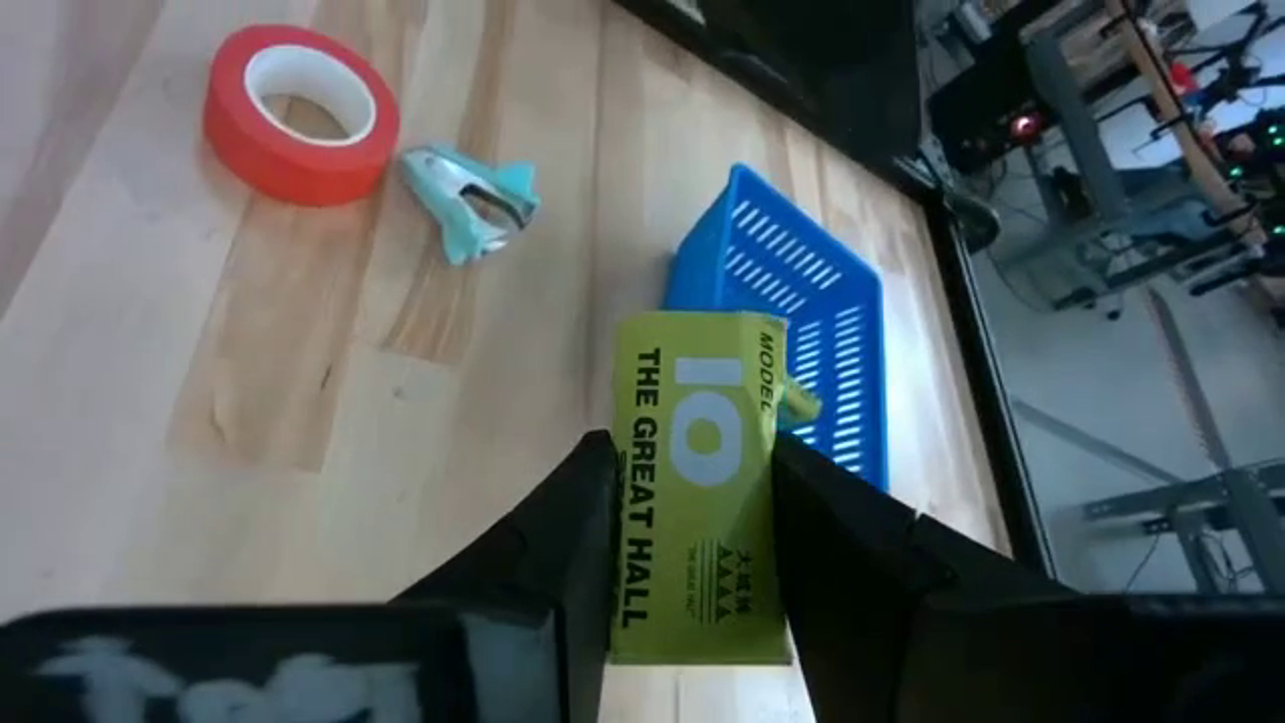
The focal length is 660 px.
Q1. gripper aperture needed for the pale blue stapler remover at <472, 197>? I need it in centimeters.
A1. 4.6 cm

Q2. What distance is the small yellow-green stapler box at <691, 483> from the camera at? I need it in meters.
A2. 0.096 m

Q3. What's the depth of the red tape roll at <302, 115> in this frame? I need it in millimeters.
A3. 251 mm

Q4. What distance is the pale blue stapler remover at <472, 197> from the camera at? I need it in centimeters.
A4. 26.8 cm

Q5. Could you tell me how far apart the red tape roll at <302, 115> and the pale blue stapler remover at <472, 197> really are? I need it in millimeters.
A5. 70 mm

